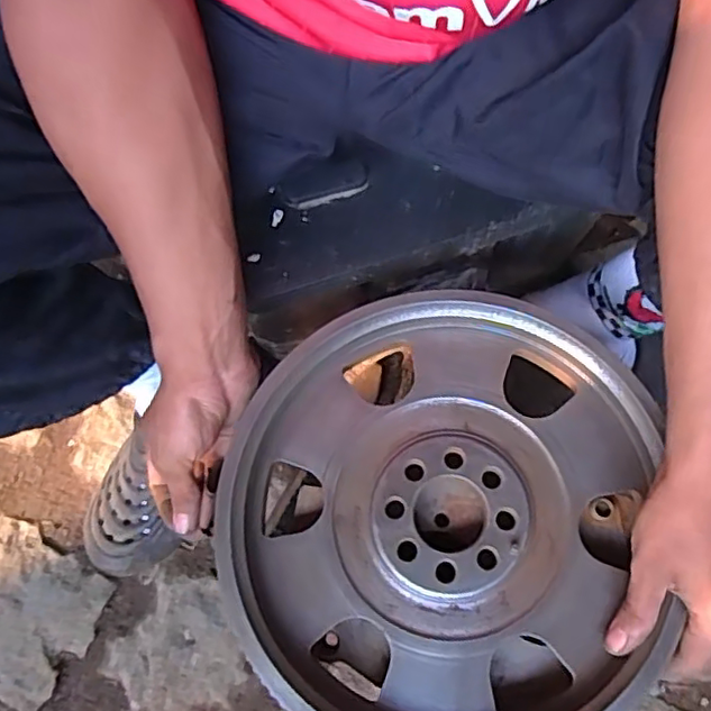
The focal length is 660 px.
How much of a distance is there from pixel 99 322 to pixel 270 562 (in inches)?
9.01

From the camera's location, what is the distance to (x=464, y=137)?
16.95 inches

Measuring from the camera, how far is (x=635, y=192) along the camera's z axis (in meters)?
0.398

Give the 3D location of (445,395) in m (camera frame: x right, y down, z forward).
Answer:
(0.067, 0.030, 0.485)

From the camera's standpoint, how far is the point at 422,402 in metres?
0.483

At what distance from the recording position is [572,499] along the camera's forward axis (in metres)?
0.452

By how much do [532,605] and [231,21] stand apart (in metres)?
0.410

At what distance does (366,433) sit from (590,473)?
161mm

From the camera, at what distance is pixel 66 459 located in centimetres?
74.4

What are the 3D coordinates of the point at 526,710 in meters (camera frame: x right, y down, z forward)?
(0.109, 0.226, 0.412)

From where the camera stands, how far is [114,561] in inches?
25.15

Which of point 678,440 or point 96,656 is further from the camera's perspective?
point 96,656

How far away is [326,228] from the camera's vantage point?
53.0 centimetres

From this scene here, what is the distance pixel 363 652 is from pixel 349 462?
0.130 m

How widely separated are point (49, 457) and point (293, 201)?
42.8 centimetres

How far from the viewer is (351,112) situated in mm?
435

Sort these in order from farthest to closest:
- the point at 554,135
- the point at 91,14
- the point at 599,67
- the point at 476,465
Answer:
1. the point at 476,465
2. the point at 554,135
3. the point at 599,67
4. the point at 91,14

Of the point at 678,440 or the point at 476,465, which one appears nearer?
the point at 678,440

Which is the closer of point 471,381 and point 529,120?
point 529,120

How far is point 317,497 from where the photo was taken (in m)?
0.491

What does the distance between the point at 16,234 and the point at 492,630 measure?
384mm

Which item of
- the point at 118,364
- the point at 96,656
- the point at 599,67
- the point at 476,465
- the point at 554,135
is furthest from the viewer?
the point at 96,656

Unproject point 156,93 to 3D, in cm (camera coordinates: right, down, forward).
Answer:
(-10.5, -13.9, 36.0)
